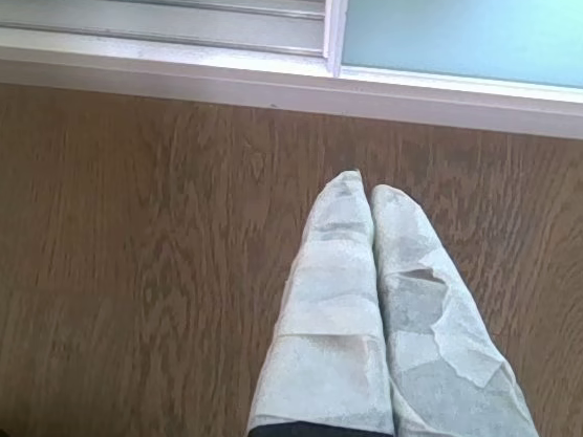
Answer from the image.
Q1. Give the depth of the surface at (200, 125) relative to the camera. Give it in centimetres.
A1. 74.0 centimetres

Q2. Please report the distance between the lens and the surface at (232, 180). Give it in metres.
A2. 0.724 metres

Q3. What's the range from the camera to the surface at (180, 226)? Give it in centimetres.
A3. 71.2 centimetres

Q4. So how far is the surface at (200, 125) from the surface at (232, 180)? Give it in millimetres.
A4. 72 millimetres

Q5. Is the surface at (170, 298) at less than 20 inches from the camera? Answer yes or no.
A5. no

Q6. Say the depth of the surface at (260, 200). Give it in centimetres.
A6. 71.9 centimetres

